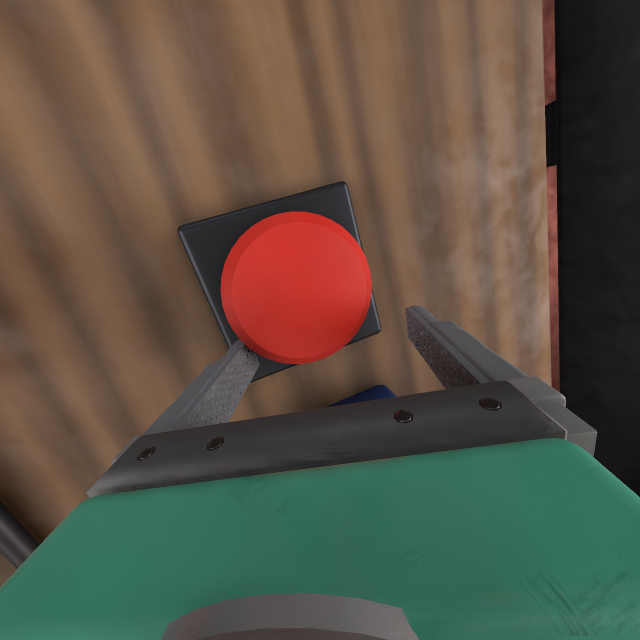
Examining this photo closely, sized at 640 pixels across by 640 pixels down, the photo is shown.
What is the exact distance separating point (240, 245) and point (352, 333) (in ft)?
0.302

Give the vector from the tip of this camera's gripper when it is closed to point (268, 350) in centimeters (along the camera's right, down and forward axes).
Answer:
(-3.9, 0.7, -2.0)

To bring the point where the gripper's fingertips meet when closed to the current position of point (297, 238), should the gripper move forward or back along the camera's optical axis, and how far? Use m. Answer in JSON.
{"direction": "back", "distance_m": 0.032}

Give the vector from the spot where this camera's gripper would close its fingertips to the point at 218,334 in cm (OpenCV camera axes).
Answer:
(-9.0, -0.1, 2.5)

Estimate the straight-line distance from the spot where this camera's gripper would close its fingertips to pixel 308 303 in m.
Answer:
0.036

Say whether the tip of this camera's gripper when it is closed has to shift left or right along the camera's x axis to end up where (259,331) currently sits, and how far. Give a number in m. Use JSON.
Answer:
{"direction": "left", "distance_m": 0.044}

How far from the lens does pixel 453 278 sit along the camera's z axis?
25.3cm

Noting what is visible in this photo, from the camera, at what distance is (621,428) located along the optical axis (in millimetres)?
458

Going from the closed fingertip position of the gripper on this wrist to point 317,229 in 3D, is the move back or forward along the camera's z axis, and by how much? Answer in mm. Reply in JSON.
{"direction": "back", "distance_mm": 30}

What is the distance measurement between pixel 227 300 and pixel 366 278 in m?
0.090

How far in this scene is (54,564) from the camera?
0.047 meters

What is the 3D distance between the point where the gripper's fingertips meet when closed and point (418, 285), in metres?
0.116

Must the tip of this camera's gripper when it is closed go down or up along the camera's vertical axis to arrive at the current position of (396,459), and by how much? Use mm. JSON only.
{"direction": "down", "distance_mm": 16}

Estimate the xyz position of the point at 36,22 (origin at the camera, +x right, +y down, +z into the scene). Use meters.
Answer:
(-0.162, -0.170, 0.147)

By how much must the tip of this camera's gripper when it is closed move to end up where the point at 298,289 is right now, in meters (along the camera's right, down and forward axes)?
(-0.020, -0.031, -0.027)

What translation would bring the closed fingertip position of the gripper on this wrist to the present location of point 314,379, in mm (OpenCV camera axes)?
(-11, 43, 56)

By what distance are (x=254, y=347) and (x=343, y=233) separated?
0.304 ft

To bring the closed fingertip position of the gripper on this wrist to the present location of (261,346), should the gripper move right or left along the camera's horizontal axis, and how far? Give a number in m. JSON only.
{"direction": "left", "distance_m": 0.043}

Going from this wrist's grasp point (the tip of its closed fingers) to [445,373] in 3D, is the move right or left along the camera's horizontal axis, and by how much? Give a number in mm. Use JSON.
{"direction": "right", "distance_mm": 52}

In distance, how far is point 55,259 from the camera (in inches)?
6.83
